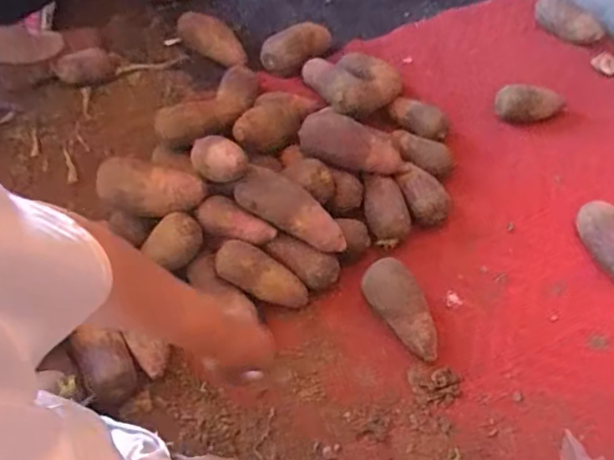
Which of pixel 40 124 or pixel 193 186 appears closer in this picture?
pixel 193 186

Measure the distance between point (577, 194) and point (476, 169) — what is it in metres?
0.181

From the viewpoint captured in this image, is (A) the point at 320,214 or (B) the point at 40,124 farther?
(B) the point at 40,124

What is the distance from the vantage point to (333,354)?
86.8cm

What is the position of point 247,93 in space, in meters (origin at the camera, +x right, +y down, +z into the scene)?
(-0.109, -0.248, 1.092)

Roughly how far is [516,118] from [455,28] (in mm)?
292

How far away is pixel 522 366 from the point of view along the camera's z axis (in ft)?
2.824

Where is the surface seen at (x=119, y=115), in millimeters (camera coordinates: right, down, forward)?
(-351, -210, 1105)

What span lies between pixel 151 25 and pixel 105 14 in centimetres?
10.4

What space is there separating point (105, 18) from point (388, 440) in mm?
1011

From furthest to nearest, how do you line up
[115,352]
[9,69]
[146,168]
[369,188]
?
[9,69], [369,188], [146,168], [115,352]

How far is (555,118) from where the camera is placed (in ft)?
3.708

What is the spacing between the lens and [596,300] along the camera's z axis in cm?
90.5

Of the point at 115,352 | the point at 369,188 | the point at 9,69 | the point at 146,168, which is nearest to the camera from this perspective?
the point at 115,352

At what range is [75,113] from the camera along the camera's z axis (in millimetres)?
1120

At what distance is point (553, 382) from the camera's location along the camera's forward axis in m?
0.846

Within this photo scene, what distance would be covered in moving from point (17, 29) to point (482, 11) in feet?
3.075

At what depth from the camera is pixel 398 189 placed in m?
0.974

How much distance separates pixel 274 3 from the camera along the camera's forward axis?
1.351 meters

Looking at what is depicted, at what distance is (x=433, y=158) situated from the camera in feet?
3.461

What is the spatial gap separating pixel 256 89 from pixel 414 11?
48.7 centimetres

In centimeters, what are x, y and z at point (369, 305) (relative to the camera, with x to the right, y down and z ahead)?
(10.2, 12.3, 91.3)

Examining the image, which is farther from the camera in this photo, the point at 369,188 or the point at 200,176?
the point at 369,188
